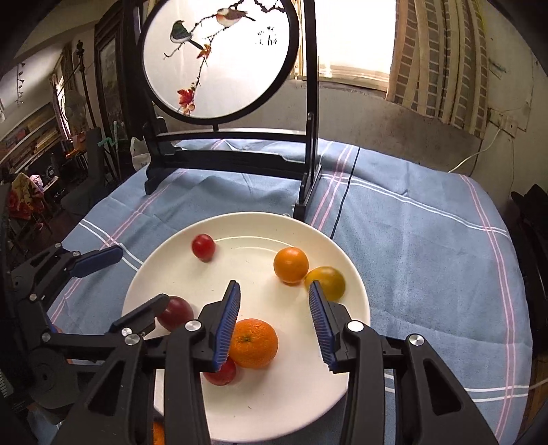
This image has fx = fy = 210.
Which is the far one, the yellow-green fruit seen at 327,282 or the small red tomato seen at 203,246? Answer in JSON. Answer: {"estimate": "small red tomato"}
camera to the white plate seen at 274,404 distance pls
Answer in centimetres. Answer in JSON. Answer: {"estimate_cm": 13.7}
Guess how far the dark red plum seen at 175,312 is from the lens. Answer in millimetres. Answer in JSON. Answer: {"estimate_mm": 173}
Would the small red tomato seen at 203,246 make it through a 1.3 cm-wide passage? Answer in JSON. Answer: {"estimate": false}
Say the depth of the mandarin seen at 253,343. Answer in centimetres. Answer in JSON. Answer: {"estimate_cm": 15.0}
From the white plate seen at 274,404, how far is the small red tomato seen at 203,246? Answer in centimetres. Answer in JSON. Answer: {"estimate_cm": 18.6}
